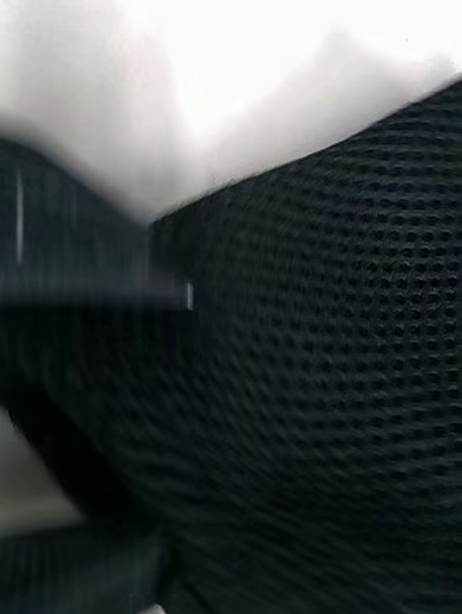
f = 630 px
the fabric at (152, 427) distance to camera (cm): 9.0
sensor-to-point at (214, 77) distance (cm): 14.2
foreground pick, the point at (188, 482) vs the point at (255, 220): point at (188, 482)
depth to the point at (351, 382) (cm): 11.1
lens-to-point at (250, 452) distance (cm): 9.8
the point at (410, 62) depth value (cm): 17.5
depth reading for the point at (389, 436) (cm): 10.9
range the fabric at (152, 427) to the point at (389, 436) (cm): 4.3
